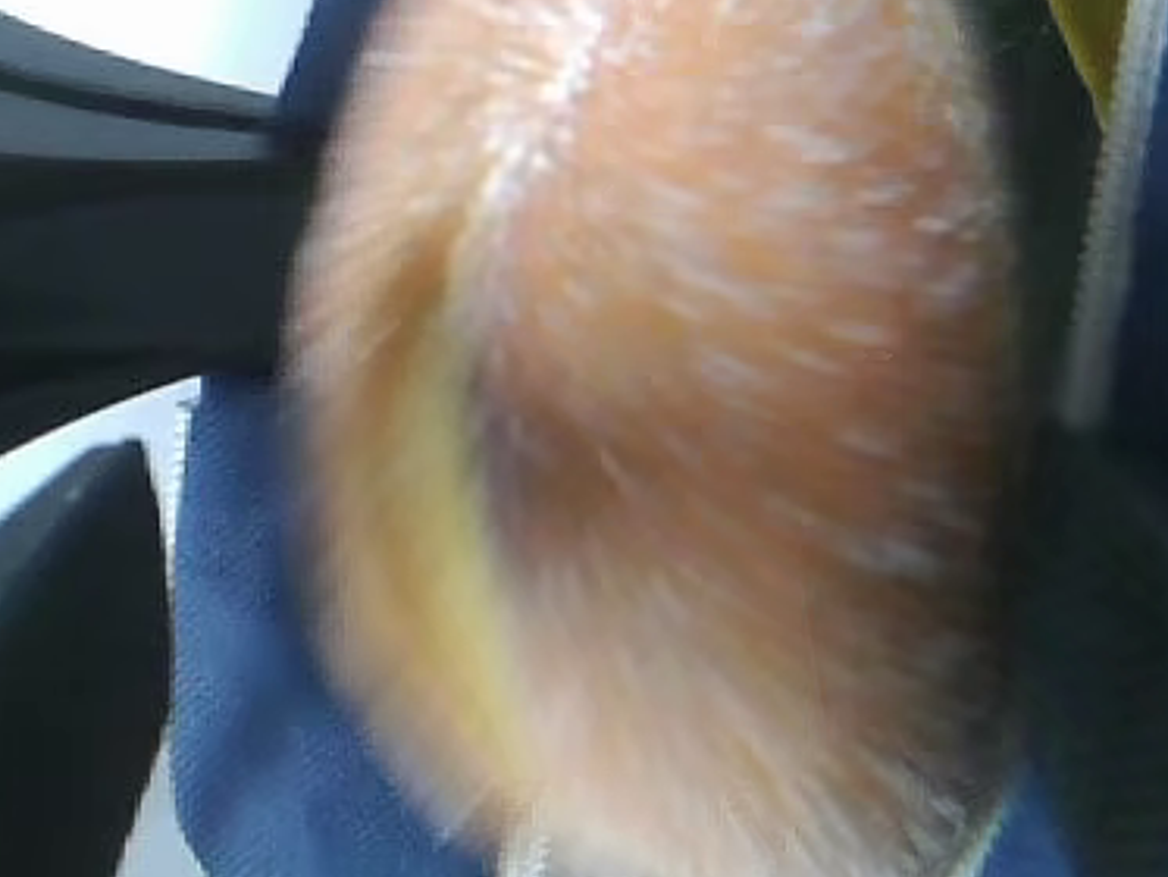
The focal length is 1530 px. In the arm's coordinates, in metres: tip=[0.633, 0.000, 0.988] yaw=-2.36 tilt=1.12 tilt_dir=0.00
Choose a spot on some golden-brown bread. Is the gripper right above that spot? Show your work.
Golden-brown bread: at (652, 305)
Going straight down, the gripper lands at: (594, 541)
Gap right in the image ≈ 0.012 m
Gap up in the image ≈ 0.016 m
Image right, in the arm's axes = (cos(yaw), sin(yaw)) = (cos(-2.36), sin(-2.36)) = (-0.710, -0.704)
Image up, in the arm's axes = (-sin(yaw), cos(yaw)) = (0.704, -0.710)
Move = gap right * image right + gap up * image up = 0.012 * (-0.710, -0.704) + 0.016 * (0.704, -0.710) = (0.003, -0.020) m
Target = tip + move = (0.633, 0.000) + (0.003, -0.020) = (0.636, -0.020) m
Length of the move = sqrt(0.003^2 + (-0.020)^2) = 0.02022 m
Lined up (within 0.02 m)? 0.02022 >= 0.02, so no
